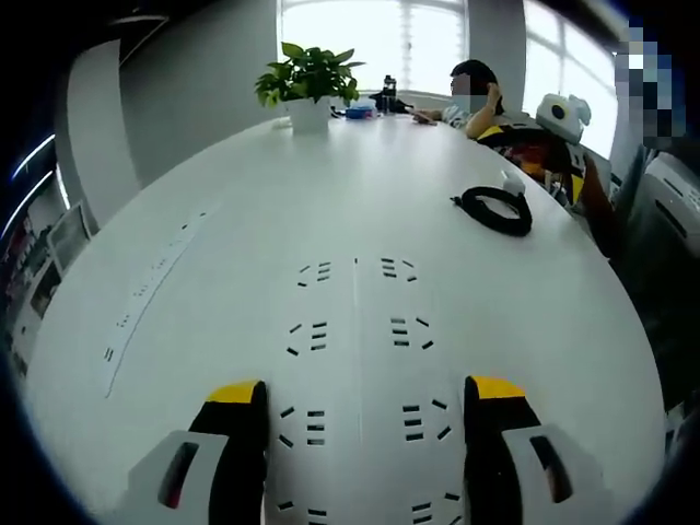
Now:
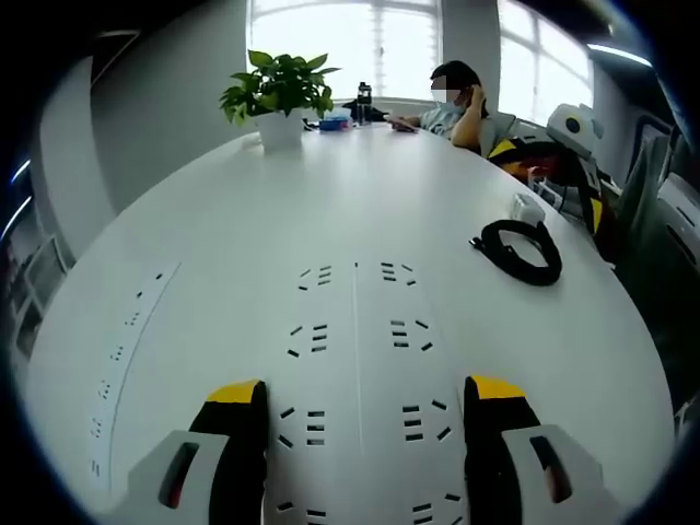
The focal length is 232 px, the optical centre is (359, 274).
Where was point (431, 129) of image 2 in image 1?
[450, 123]
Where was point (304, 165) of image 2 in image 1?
[329, 150]
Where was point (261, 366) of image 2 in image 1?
[282, 259]
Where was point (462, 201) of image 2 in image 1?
[457, 177]
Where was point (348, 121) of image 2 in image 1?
[372, 111]
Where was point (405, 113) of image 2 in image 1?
[428, 106]
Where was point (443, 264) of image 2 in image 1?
[427, 211]
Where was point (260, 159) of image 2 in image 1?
[288, 141]
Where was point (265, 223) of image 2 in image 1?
[294, 182]
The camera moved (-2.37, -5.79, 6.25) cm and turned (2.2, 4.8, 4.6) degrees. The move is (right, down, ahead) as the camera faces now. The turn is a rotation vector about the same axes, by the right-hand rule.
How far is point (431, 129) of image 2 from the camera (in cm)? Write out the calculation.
In image 1: (450, 123)
Lens distortion: too large to triangulate
Estimated depth ~ 84.9 cm
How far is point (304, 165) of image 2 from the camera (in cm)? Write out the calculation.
In image 1: (329, 150)
Lens distortion: too large to triangulate
Estimated depth ~ 42.6 cm
